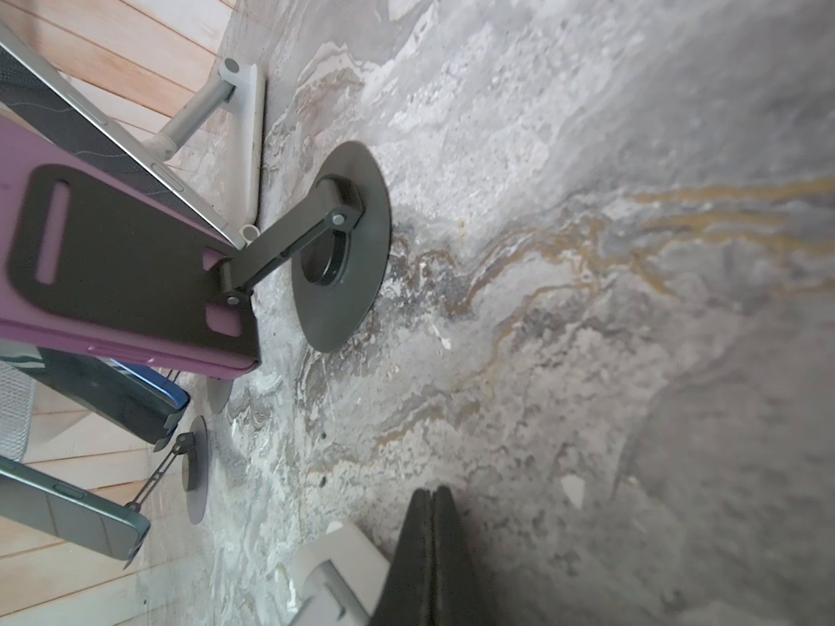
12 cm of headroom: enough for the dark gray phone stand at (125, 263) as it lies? Yes.
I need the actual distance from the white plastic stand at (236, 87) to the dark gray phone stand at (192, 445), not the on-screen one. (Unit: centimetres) Around 27.9 cm, point to point.
